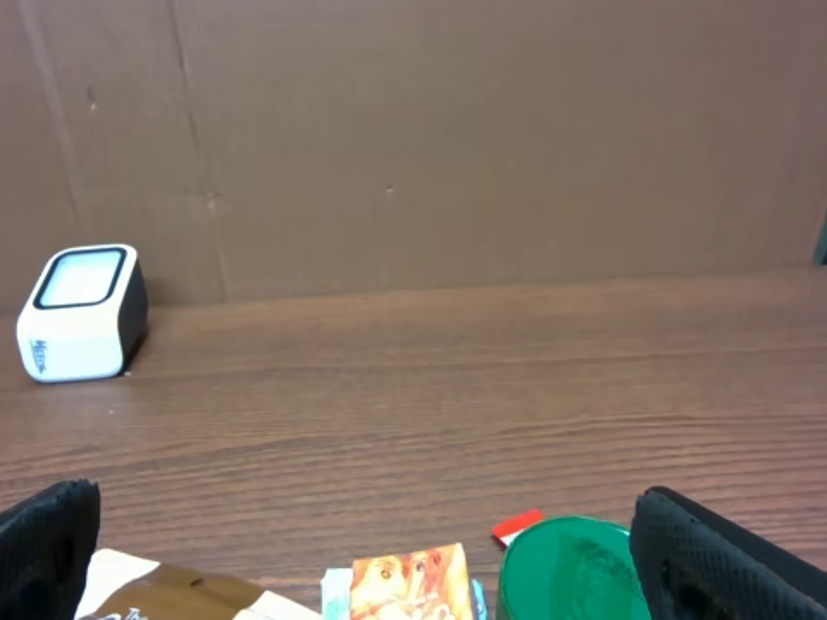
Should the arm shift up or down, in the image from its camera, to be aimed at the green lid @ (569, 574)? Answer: down
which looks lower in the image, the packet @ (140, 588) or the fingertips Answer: the packet @ (140, 588)
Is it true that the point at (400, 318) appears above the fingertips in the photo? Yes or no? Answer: yes
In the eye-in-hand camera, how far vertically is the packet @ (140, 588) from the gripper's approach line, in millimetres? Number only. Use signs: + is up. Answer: -179
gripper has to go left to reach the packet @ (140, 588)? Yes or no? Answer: yes
